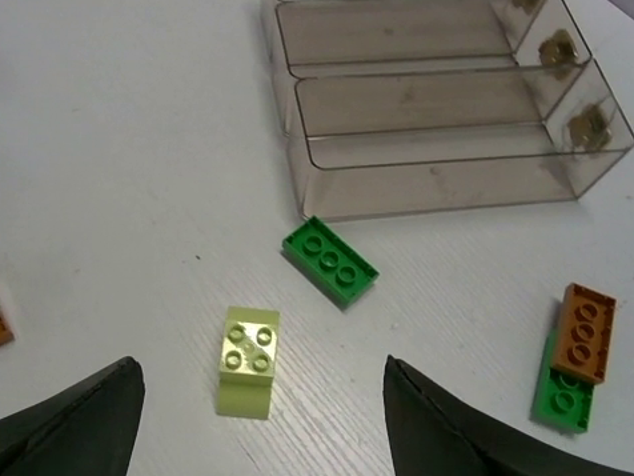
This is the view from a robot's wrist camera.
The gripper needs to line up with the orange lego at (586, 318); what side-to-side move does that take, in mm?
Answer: right: 207 mm
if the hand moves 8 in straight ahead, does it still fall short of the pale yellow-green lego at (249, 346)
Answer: no
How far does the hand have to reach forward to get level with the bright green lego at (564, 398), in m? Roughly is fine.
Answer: 0.09 m
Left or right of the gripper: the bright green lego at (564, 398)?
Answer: right
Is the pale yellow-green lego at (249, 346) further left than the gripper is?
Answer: yes
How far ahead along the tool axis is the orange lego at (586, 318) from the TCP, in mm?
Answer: 136 mm
